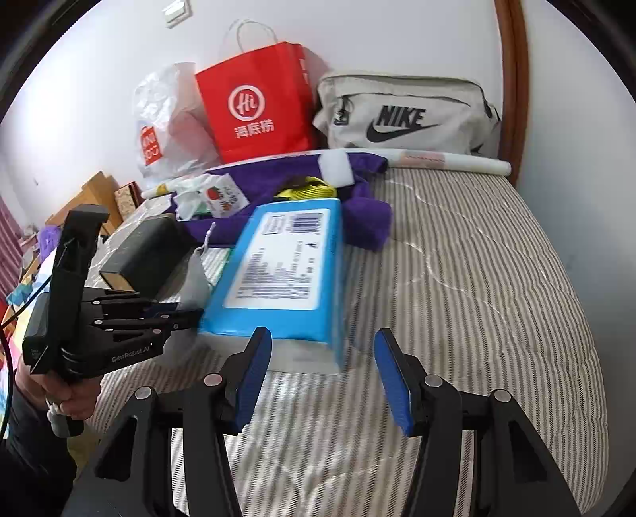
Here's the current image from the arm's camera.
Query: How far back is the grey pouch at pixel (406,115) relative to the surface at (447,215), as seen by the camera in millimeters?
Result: Around 71 millimeters, I think.
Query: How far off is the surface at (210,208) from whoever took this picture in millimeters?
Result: Roughly 332 millimeters from the viewpoint.
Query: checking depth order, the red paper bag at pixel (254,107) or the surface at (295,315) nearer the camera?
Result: the surface at (295,315)
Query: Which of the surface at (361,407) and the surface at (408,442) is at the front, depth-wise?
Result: The surface at (408,442), by the look of it.
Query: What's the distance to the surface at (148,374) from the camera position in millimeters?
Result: 184 millimeters, roughly.
